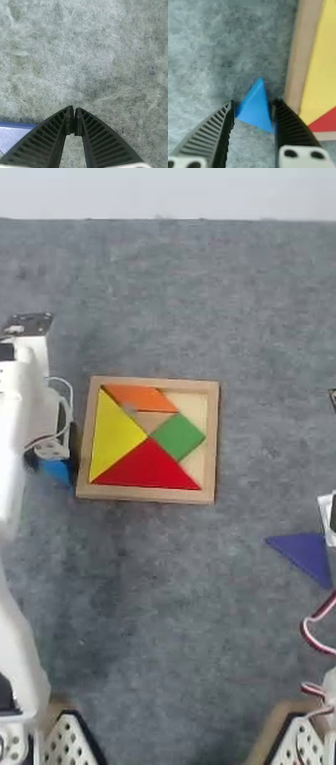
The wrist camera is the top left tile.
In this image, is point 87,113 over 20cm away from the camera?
No

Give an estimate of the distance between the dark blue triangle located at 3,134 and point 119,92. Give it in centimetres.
Approximately 9.4cm

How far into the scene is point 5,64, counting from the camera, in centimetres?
Approximately 13.8cm

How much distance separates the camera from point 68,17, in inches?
Approximately 5.6in

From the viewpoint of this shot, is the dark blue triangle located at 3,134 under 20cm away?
Yes

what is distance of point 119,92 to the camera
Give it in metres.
Approximately 0.148m

